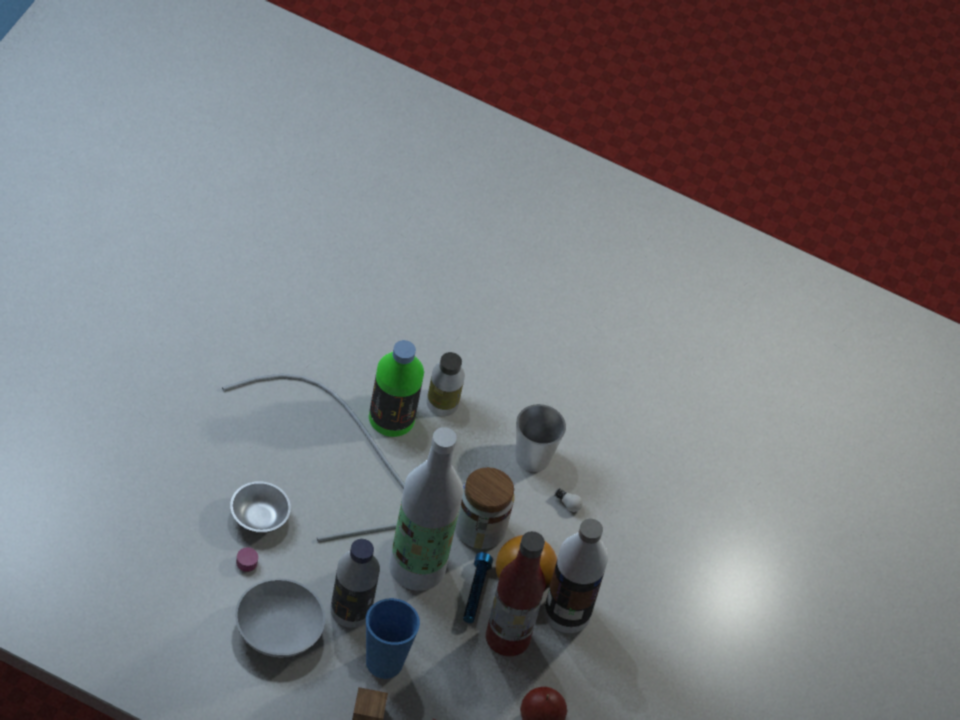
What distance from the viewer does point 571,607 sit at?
4.18 m

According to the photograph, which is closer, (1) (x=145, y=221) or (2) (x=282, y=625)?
(2) (x=282, y=625)

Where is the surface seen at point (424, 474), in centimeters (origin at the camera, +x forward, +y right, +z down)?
(407.0, -7.1, 14.6)

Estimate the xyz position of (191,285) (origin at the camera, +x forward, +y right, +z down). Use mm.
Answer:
(4489, -404, -104)

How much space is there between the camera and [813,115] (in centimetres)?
607.3

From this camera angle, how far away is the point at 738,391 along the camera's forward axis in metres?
4.50

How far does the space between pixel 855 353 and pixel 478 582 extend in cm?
70.4

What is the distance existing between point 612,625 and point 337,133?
90.2cm

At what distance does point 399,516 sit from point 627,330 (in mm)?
556

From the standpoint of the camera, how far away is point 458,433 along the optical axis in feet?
14.43

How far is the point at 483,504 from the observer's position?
420.9 centimetres

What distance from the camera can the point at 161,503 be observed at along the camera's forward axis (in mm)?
4266

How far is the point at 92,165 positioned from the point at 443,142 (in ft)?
1.69

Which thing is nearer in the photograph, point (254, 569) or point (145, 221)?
point (254, 569)

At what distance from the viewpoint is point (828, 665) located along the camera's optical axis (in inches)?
167.39

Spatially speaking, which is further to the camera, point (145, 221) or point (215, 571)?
point (145, 221)

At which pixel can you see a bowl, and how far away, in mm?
(260, 507), 4278 mm

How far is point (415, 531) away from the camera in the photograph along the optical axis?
4.13 m
